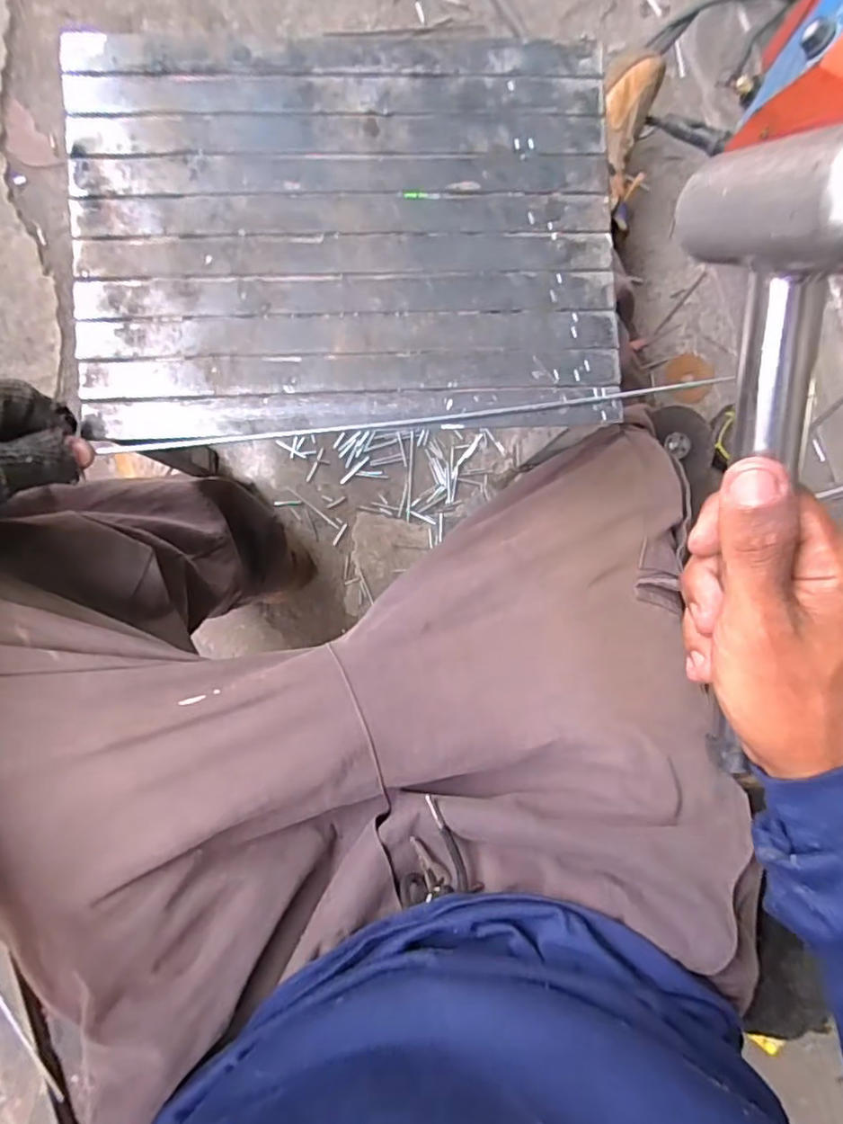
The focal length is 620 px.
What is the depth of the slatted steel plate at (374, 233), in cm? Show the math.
Edges: (70, 233), (611, 237)
Physical size ≈ 34.8 cm
Size in pixels = √((611 − 70)² + (237 − 233)²) = 541 px
Distance = focal length × physical size / size in pixels = 620 × 34.8 / 541 = 39.9 cm
